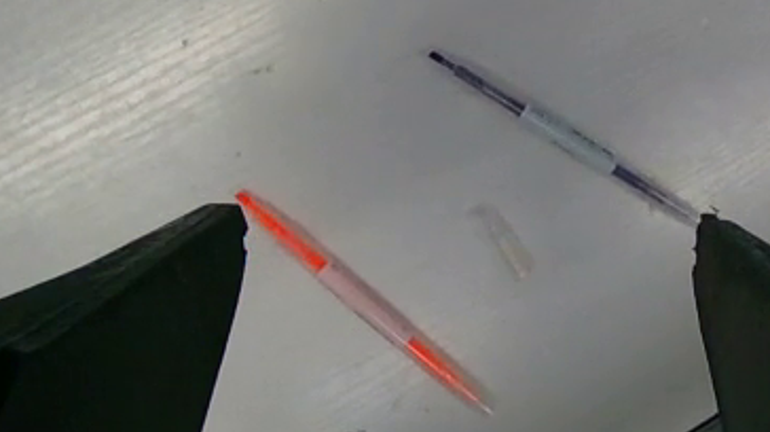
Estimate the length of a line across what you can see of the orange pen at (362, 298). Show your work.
Physical span ≈ 14.4 cm
Edges: (238, 193), (489, 407)
Span in pixels = √((489 - 238)² + (407 - 193)²) = 330 px
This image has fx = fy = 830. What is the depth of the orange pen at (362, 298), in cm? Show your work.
Distance = focal length · physical span / span in pixels = 830 · 14.4 / 330 = 36.2 cm
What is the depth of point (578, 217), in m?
0.37
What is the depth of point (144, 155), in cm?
32.5
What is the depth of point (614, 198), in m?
0.37
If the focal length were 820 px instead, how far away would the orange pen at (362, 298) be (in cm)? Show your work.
Distance = focal length · physical span / span in pixels = 820 · 14.4 / 330 = 35.8 cm
